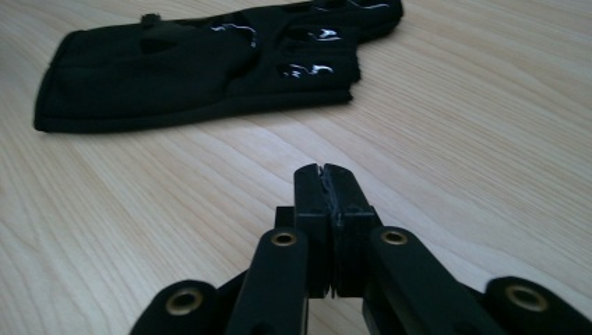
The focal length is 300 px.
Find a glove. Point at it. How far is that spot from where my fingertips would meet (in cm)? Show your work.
Where the fingertips would meet: at (319, 185), depth: about 11.2 cm
Glove: at (196, 69), depth: about 16.9 cm
Forward = object depth - fingertip depth = 16.9 - 11.2 = 5.7 cm
Right of the fingertips: about -6.4 cm
Down from the fingertips: about -6.1 cm
Distance = sqrt(forward^2 + right^2 + down^2) = sqrt(5.7^2 + (-6.4)^2 + (-6.1)^2) = 10.5 cm
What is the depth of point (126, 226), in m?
0.139
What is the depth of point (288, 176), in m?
0.147
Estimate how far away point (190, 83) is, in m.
0.165
